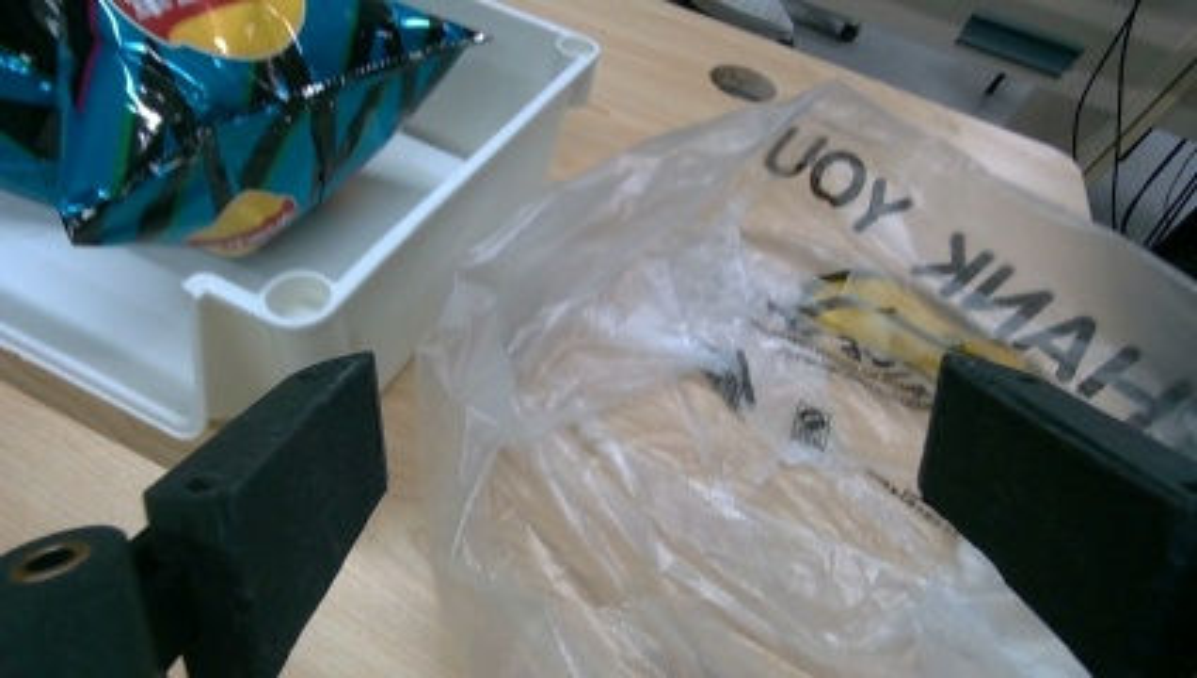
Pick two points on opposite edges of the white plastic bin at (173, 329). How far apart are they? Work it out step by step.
Real size ≈ 20.6 cm
Edge pixels: (37, 363), (563, 114)
Size in the image = sqrt((563 - 37)^2 + (363 - 114)^2) = 582 px
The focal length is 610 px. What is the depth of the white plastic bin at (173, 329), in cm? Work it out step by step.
Distance from the camera = focal length * real size / size in the image = 610 * 20.6 / 582 = 21.6 cm
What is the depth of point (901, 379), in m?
0.27
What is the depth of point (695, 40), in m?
0.46
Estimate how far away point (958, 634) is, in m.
0.21
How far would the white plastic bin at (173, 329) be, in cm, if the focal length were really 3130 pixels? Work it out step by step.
Distance from the camera = focal length * real size / size in the image = 3130 * 20.6 / 582 = 110.8 cm
